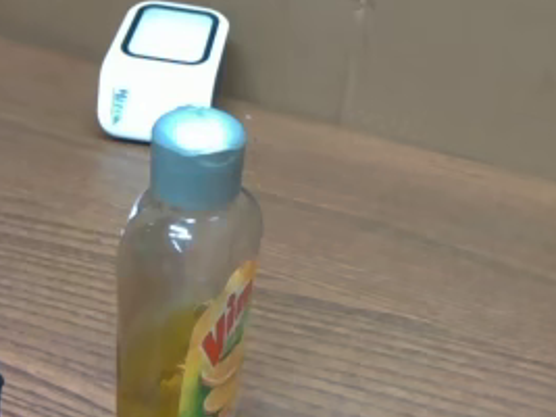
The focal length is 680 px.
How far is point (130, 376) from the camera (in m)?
0.24
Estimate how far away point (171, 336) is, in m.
0.23
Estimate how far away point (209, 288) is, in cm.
22.6
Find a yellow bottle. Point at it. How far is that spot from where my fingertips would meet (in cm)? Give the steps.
Where the fingertips would meet: at (352, 397), depth ≈ 9.5 cm
Yellow bottle: at (196, 222), depth ≈ 22.3 cm
Forward = object depth - fingertip depth = 22.3 - 9.5 = 12.8 cm
Right of the fingertips ≈ -5.1 cm
Down from the fingertips ≈ -1.1 cm
Straight-line distance = √(forward² + right² + down²) = √(12.8² + (-5.1)² + (-1.1)²) = 13.8 cm
